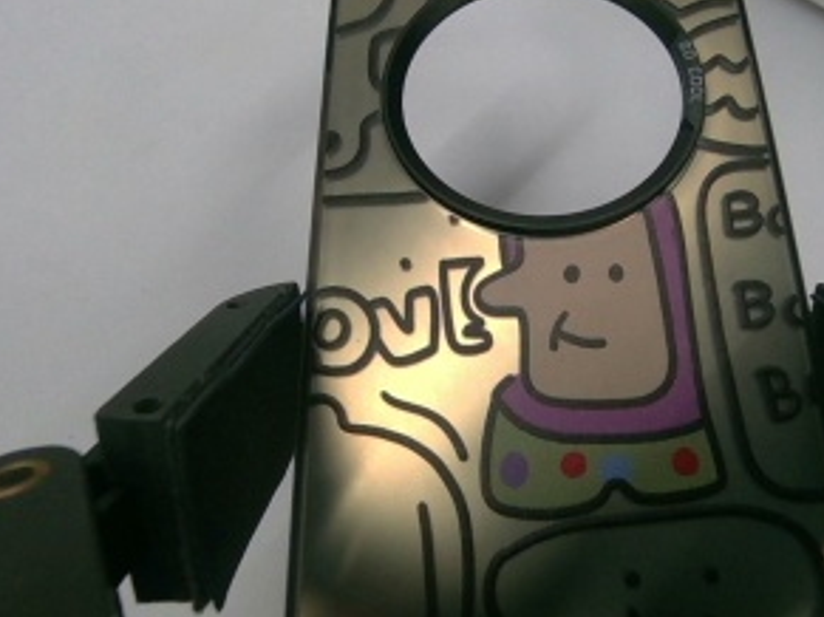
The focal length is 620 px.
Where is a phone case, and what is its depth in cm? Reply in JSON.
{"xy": [564, 465], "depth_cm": 7.9}
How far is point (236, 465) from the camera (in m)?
0.07
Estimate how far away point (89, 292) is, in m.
0.16
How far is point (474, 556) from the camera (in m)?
0.08
